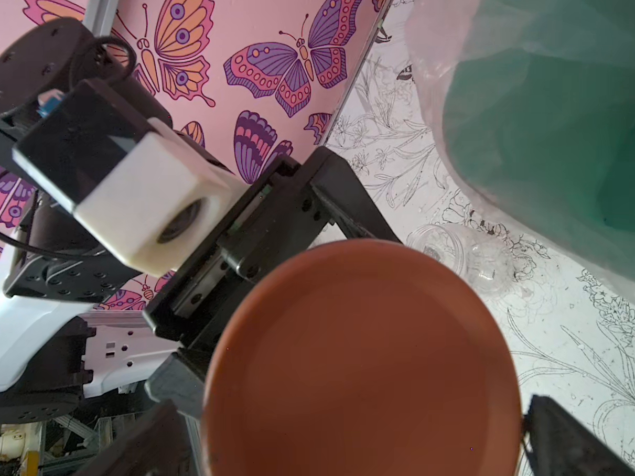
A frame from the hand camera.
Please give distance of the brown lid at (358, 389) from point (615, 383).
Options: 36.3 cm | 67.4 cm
36.3 cm
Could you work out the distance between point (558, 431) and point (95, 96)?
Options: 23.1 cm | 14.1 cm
14.1 cm
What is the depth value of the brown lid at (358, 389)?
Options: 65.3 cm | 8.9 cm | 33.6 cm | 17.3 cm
8.9 cm
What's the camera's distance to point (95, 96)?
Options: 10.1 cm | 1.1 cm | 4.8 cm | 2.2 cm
10.1 cm
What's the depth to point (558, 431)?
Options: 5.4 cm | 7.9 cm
7.9 cm
